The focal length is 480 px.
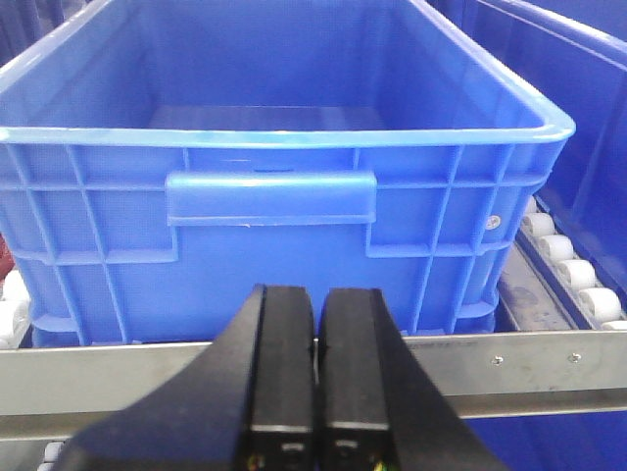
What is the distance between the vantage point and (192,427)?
0.230 ft

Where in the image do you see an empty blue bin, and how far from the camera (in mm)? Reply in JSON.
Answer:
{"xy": [285, 137], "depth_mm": 234}

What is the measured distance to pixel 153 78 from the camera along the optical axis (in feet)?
1.983

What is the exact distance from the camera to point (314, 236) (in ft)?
0.882

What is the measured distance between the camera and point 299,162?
240 mm

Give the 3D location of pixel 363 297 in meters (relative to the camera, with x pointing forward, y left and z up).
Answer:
(0.113, -0.014, -0.020)

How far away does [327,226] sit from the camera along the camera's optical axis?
0.264 meters

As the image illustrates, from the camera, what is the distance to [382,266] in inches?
11.44

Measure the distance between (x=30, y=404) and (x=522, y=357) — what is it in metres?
0.331

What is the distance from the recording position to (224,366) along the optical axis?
85 millimetres

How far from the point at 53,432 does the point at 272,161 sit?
25.8cm

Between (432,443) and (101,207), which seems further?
(101,207)

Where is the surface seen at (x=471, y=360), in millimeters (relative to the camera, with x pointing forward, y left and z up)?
(323, -113, -98)

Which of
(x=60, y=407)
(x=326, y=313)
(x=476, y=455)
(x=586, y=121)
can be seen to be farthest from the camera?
(x=586, y=121)

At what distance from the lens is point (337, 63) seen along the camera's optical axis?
24.65 inches

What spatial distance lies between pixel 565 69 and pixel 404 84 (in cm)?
15.6

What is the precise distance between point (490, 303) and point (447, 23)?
25.0 centimetres

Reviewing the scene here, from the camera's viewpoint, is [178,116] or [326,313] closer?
[326,313]

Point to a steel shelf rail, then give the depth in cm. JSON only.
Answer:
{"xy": [549, 368], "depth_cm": 33.3}
